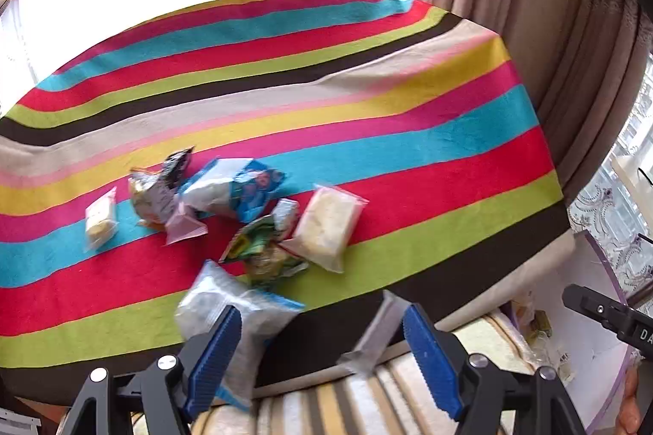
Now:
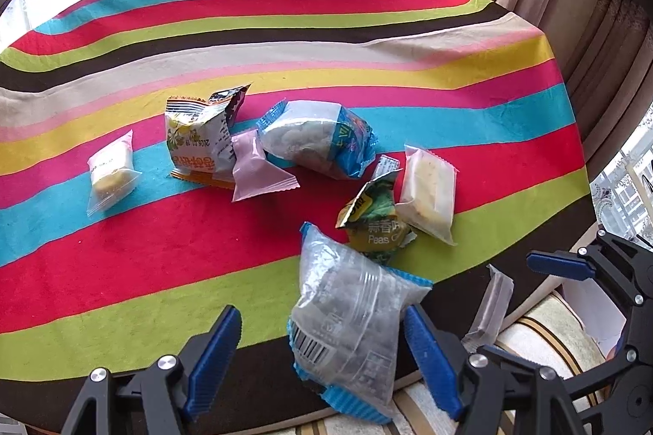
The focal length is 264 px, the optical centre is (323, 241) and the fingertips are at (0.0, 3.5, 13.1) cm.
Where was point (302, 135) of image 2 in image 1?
[209, 194]
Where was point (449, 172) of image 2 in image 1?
[349, 205]
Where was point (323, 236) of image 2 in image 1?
[214, 268]
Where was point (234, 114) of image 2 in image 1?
[184, 172]
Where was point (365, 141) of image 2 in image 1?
[265, 189]
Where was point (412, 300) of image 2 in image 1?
[271, 320]
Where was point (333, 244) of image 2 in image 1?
[217, 275]
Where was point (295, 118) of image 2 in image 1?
[207, 180]
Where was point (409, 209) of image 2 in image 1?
[296, 243]
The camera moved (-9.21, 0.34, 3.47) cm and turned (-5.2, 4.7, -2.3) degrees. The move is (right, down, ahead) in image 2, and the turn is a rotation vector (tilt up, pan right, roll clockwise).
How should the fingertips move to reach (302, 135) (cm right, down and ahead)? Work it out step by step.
Same point in image 1: (209, 194)
Lens distortion: too large to triangulate
Depth ≈ 14.8 cm
Right of the camera ≈ -1.3 cm
Down from the camera ≈ -6.3 cm
Offset = (right, down, depth) - fingertips = (-1.3, -6.3, 14.8) - (0.0, 3.5, 13.1) = (-1.3, -9.8, 1.7) cm
Between the fingers? no
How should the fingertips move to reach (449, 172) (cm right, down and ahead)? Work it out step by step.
Same point in image 1: (349, 205)
Lens distortion: too large to triangulate
Depth ≈ 18.3 cm
Right of the camera ≈ 9.8 cm
Down from the camera ≈ -5.4 cm
Offset = (right, down, depth) - fingertips = (9.8, -5.4, 18.3) - (0.0, 3.5, 13.1) = (9.8, -8.9, 5.2) cm
Between the fingers? no
